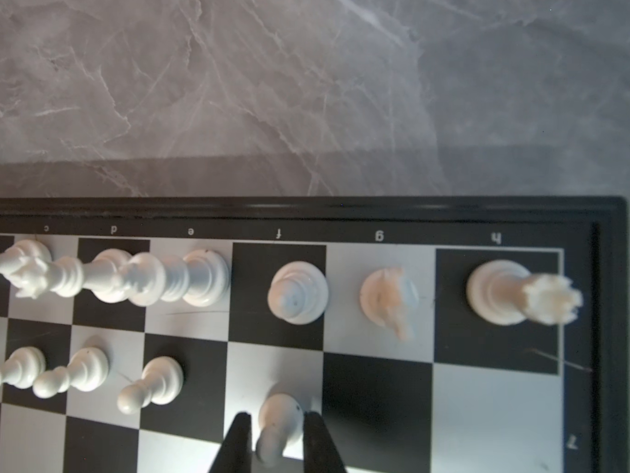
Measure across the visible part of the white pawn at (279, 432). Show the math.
Actual size ≈ 2.2 cm
Edge pixels: (277, 462), (282, 393)
Apparent size = √((282 − 277)² + (462 − 393)²) = 69 px
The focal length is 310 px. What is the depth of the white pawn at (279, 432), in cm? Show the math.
Distance from the camera = focal length × actual size ÷ apparent size = 310 × 2.2 ÷ 69 = 9.9 cm
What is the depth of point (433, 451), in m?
0.10
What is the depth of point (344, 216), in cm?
10.8
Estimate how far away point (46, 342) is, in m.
0.14
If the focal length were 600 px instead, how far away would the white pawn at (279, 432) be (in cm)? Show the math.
Distance from the camera = focal length × actual size ÷ apparent size = 600 × 2.2 ÷ 69 = 19.1 cm
